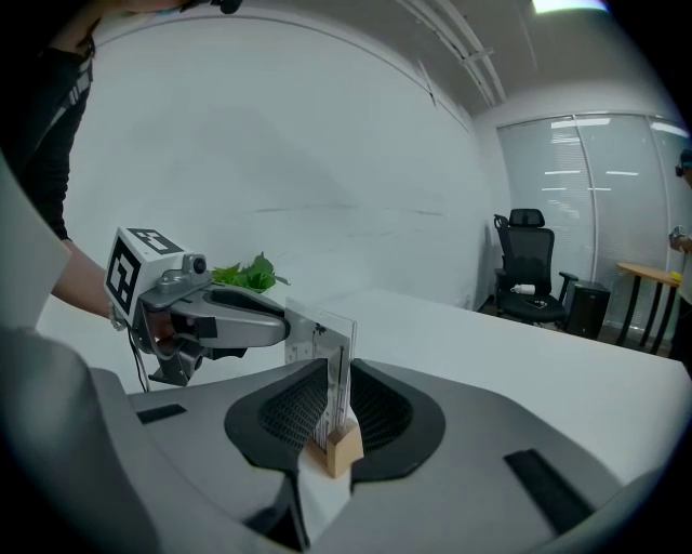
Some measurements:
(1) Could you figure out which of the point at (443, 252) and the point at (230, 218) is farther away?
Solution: The point at (443, 252)
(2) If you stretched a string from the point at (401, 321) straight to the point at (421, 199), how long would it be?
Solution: 27.1 inches
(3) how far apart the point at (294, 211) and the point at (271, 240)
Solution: 4.4 inches
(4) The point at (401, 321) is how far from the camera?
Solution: 15.2 inches
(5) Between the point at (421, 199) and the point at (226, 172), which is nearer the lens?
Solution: The point at (226, 172)
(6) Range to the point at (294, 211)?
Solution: 18.1 inches
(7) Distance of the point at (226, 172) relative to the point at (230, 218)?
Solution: 5.2 inches
